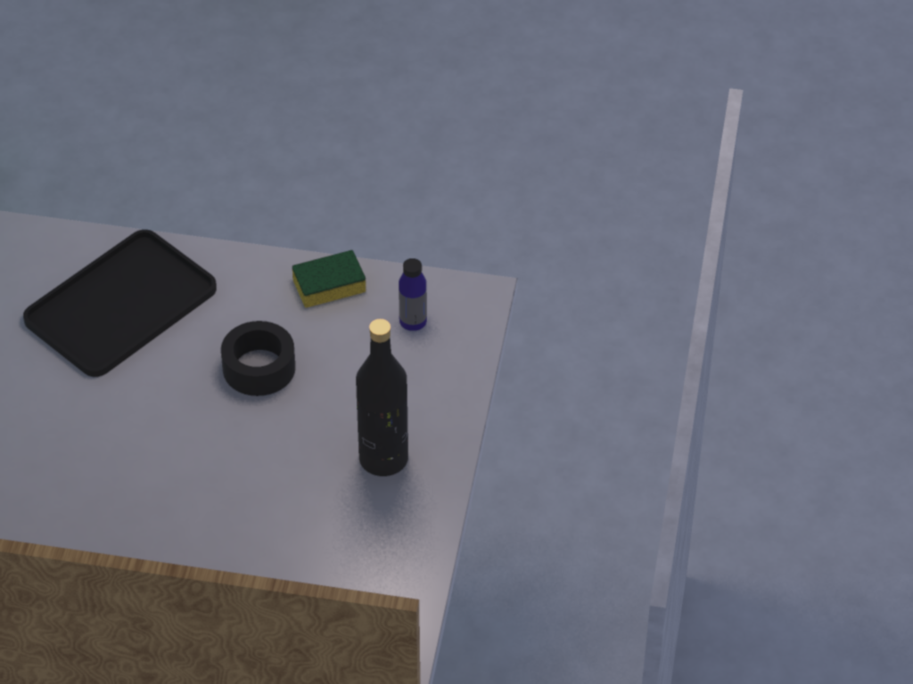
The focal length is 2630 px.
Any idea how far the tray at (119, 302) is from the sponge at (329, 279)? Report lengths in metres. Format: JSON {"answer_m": 0.3}
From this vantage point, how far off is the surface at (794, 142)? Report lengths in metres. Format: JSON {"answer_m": 5.6}
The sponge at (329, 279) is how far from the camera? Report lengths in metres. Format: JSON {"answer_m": 4.2}
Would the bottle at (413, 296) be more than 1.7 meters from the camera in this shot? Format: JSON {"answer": true}
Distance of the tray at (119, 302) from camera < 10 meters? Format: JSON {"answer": true}
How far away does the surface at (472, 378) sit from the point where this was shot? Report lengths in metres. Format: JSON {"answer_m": 4.1}
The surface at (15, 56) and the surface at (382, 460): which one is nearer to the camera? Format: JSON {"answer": "surface at (382, 460)"}
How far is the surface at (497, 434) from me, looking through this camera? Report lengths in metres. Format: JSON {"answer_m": 5.0}
